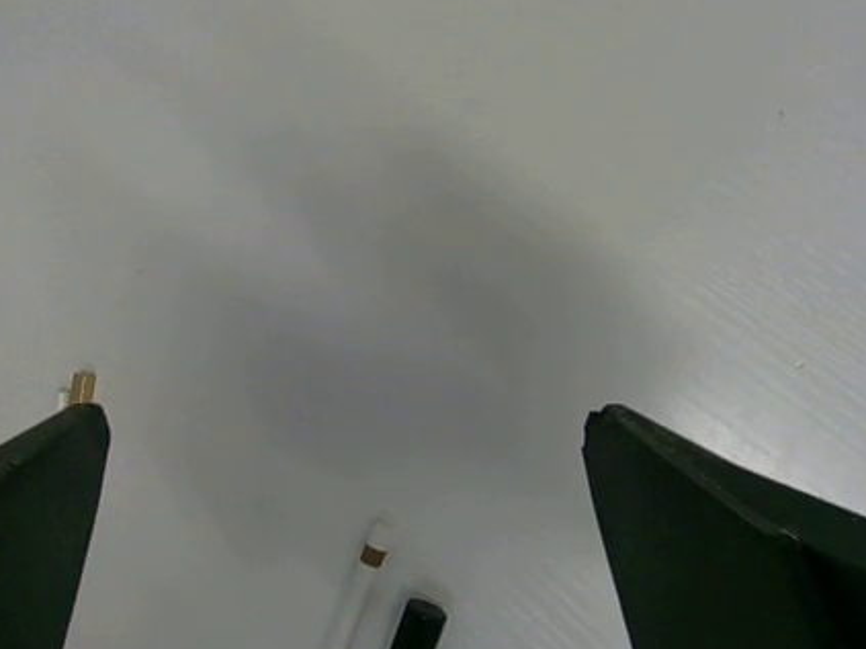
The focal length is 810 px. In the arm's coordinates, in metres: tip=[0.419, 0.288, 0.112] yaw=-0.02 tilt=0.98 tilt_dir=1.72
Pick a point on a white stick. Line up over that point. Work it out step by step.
White stick: at (373, 551)
Going straight down, the gripper lands at: (441, 405)
Error right in the image ~ -0.024 m
Error up in the image ~ -0.049 m
Image right, in the arm's axes = (cos(yaw), sin(yaw)) = (cos(-0.02), sin(-0.02)) = (1.000, -0.020)
Image up, in the arm's axes = (-sin(yaw), cos(yaw)) = (0.020, 1.000)
Move = error right * image right + error up * image up = -0.024 * (1.000, -0.020) + (-0.049) * (0.020, 1.000) = (-0.025, -0.049) m
New position = tip + move = (0.419, 0.288) + (-0.025, -0.049) = (0.394, 0.239) m
Length of the move = sqrt((-0.025)**2 + (-0.049)**2) = 0.055 m
Lined up to begin with (within 0.02 m)? 0.055 >= 0.02, so no
